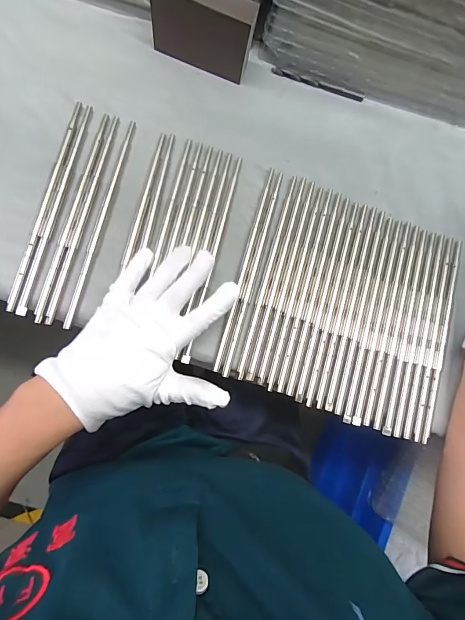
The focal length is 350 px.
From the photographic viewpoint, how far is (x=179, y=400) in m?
0.29

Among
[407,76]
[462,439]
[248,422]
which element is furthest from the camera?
[248,422]

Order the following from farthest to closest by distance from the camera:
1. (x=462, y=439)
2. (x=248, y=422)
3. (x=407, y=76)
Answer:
(x=248, y=422) → (x=407, y=76) → (x=462, y=439)

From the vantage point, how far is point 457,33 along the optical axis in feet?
1.03

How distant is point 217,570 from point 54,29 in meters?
0.49

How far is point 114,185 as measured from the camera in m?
0.34

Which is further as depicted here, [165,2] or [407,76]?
[407,76]

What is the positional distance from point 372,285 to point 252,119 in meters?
0.21

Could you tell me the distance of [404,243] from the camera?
0.37m

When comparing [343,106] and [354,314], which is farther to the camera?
[343,106]

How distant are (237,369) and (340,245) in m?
0.16

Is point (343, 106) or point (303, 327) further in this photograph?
point (343, 106)

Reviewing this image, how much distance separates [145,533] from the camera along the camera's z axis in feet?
0.66

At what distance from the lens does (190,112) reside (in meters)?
0.36

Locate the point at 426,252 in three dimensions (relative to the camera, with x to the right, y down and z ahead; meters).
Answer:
(0.205, -0.060, 0.370)

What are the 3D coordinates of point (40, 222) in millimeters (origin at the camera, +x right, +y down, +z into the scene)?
(-177, -81, 325)

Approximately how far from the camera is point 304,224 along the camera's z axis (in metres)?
0.36

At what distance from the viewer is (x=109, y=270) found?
0.33 m

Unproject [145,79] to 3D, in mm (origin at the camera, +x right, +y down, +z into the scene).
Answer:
(-90, -238, 363)

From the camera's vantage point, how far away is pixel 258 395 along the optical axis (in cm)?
44.6

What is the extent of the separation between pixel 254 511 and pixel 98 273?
237 millimetres

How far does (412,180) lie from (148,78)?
302 mm

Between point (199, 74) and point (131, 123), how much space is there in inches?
3.63
